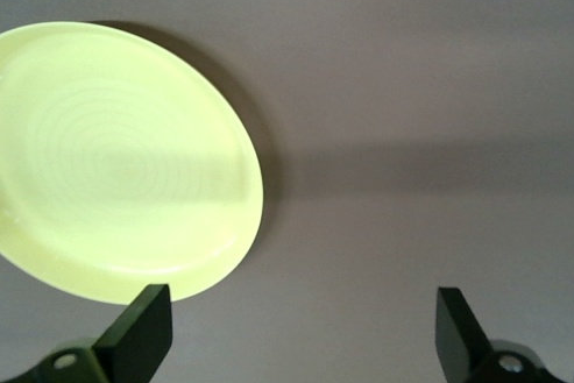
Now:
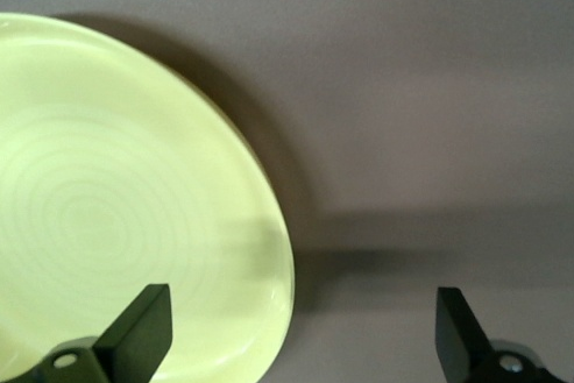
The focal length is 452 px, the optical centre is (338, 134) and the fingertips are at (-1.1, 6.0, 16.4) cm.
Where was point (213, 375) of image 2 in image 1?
[205, 265]
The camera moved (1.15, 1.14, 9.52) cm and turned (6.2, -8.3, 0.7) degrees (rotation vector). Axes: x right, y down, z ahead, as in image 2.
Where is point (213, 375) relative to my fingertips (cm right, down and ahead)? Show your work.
In image 1: (205, 265)
Lens distortion: small
Without the rotation = (205, 265) rotated by (-6.2, 8.3, -0.7) degrees = (272, 316)
Disparity in x = 272 − 213 = 59 px
Pixels from centre = 272 − 338 = -66 px
Depth = (focal length × move right − pixels from centre × move ahead) ÷ disparity = (452 × 1.15 − (-66) × 9.52) ÷ 59 = (519.8 − (-628.32)) ÷ 59 = 1148.12 ÷ 59 = 19.5 cm
Right of the camera = (x − centre x) × depth ÷ focal length = (213 − 338) × 19.5 ÷ 452 = -5.4 cm
Down from the camera = (y − centre y) × depth ÷ focal length = (375 − 134) × 19.5 ÷ 452 = 10.4 cm
From the fingertips = (right, down, depth) − fingertips = (-5.4, 10.4, 19.5) − (-1.1, 6.0, 16.4) = (-4.3, 4.4, 3.1) cm
Between the fingers? no
